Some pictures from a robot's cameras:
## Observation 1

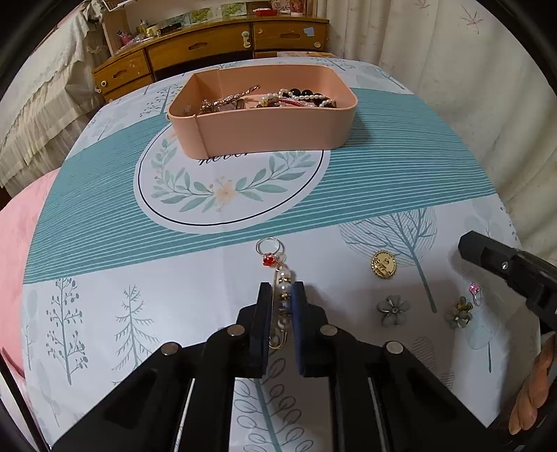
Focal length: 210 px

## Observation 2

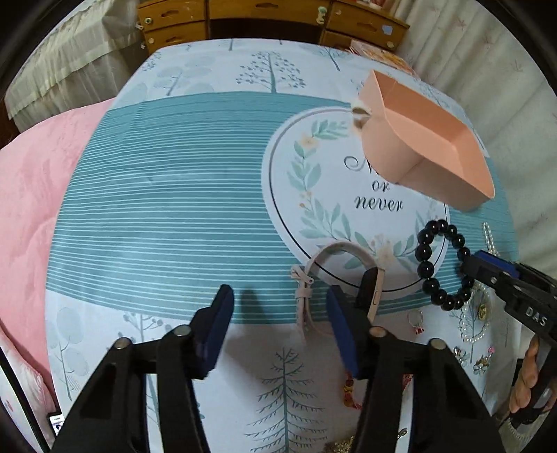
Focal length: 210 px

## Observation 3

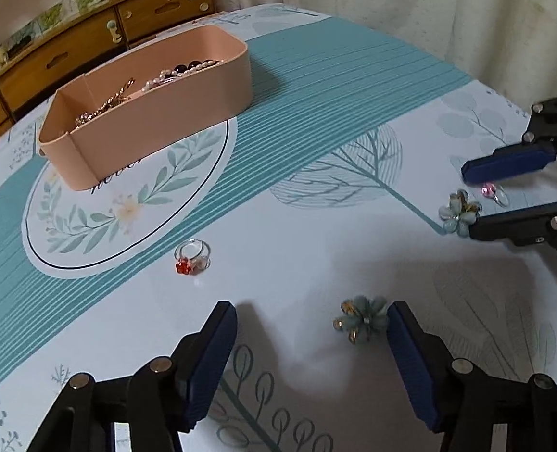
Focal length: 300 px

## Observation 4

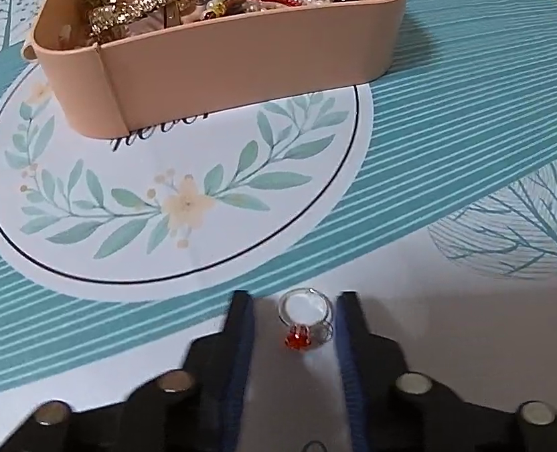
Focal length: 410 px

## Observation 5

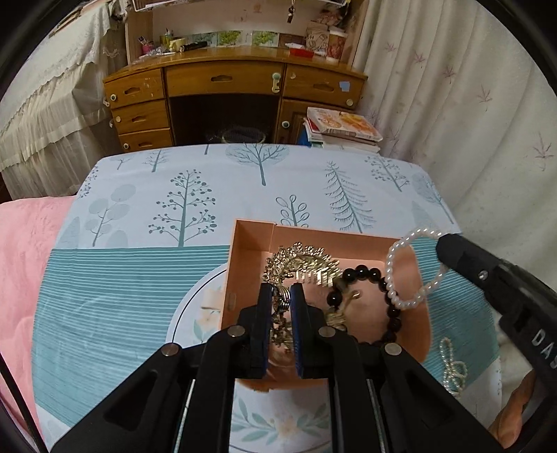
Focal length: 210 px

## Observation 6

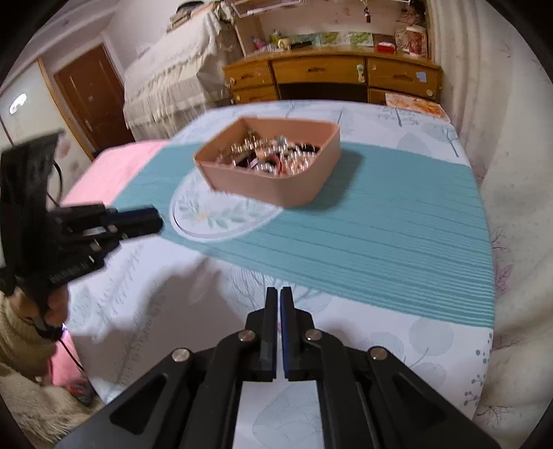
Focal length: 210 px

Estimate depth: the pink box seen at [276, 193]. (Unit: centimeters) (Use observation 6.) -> 21.8 centimetres
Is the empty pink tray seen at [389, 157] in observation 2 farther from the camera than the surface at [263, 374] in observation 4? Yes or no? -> Yes
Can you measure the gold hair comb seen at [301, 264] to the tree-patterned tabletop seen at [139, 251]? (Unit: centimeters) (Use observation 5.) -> 18.2 centimetres
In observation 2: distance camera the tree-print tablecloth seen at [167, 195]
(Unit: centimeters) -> 15.6 centimetres
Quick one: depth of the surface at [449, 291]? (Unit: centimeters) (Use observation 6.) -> 13.6 centimetres
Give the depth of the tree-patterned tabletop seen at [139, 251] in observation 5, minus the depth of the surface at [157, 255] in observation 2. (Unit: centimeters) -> 6.1 centimetres
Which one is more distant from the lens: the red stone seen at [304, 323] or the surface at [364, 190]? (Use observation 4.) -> The surface at [364, 190]
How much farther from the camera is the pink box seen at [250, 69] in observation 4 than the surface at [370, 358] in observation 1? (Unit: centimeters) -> 10.1 centimetres
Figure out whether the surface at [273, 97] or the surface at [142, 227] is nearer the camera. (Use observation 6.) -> The surface at [142, 227]
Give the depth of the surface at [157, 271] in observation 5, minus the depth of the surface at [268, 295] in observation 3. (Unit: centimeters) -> 6.1 centimetres
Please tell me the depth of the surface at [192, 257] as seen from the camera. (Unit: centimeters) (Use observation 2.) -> 14.4 centimetres
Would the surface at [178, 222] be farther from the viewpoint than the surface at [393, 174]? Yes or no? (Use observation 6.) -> Yes
